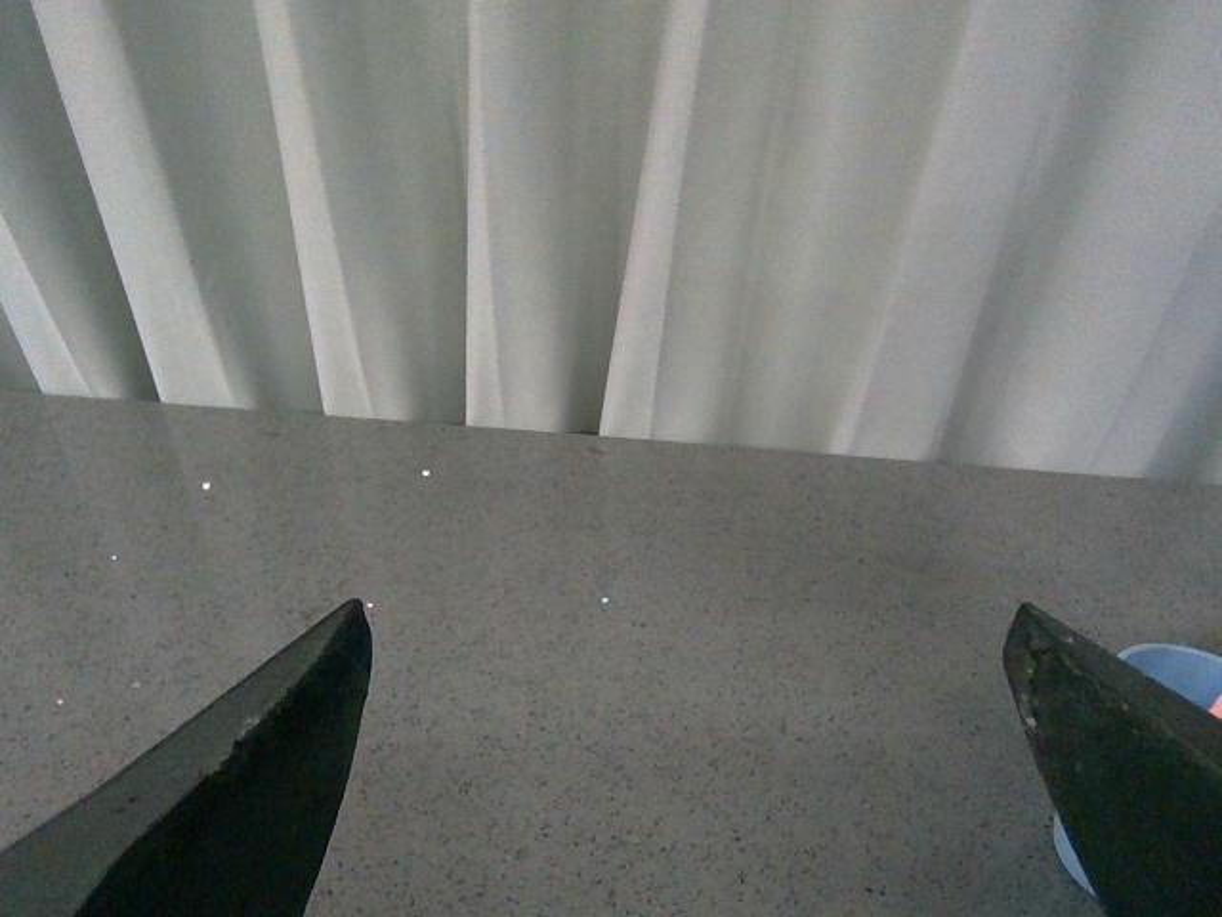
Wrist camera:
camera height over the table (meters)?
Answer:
0.341
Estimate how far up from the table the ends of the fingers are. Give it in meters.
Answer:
0.268
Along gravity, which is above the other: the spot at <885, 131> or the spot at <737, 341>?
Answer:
spot at <885, 131>
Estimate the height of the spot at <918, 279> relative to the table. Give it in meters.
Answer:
0.162
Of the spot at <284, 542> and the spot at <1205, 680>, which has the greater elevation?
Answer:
spot at <1205, 680>
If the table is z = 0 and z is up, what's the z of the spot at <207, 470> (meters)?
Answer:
0.000
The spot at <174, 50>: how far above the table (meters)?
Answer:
0.290
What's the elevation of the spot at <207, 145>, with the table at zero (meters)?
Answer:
0.227
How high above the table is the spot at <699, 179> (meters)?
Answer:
0.226
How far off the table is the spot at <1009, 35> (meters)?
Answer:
0.323
